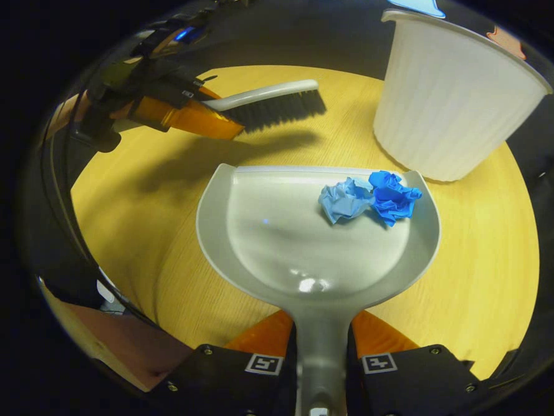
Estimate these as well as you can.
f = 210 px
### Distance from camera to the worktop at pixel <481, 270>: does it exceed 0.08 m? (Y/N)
Y

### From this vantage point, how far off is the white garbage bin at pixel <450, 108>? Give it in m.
Roughly 0.104 m from the viewpoint.

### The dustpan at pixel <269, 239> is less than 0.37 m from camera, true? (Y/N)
Y

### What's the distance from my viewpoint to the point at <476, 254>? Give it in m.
Its depth is about 0.141 m.

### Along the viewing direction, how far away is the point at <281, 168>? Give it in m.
About 0.201 m.

